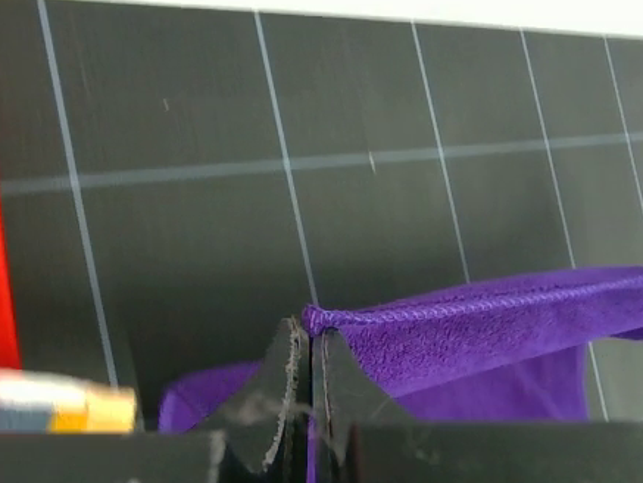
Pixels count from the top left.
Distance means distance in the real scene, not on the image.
As the crow flies, pixel x=281, y=287 to pixel x=492, y=161 is 180 mm.
Seen from the camera, pixel x=492, y=161 lies at a depth of 383 mm.
The camera sees pixel x=390, y=329 at a depth of 169 mm.
The range from the camera to pixel x=315, y=324 is 141 mm.
Pixel x=281, y=287 appears at a camera distance of 289 mm.
